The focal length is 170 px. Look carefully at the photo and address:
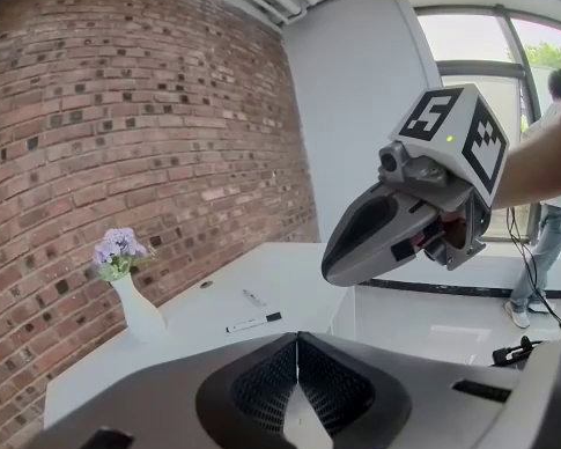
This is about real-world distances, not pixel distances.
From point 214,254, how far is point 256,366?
859mm

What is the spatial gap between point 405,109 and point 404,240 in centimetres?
153.9

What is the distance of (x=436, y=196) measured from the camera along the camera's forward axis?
98mm

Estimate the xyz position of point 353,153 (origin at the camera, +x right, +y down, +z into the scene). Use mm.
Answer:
(604, -616, 1363)

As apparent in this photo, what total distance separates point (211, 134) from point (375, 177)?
1234 mm

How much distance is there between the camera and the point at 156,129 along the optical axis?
639mm

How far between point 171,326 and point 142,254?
9.74 inches

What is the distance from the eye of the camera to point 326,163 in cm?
152.5

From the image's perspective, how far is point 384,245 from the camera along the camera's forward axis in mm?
117

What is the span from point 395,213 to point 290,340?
124 mm

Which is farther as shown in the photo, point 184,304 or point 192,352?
point 184,304

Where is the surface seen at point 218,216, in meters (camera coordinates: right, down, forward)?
(-0.320, -0.041, 0.884)

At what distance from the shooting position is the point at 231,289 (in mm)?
635

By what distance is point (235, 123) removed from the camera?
0.970 meters

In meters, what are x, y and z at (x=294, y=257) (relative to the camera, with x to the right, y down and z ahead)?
(0.064, 0.154, 0.802)

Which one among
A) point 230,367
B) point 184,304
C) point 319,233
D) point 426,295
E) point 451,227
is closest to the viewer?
point 230,367

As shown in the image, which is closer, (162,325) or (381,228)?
(381,228)

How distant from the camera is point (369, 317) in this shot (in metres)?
1.143

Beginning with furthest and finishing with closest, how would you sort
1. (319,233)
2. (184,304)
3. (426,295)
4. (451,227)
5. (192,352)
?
(319,233), (426,295), (184,304), (192,352), (451,227)

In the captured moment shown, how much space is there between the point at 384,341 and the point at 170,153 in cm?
161.3

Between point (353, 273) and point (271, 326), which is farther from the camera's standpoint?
point (271, 326)

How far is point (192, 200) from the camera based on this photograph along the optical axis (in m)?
0.778

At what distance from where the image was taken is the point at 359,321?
1.145m
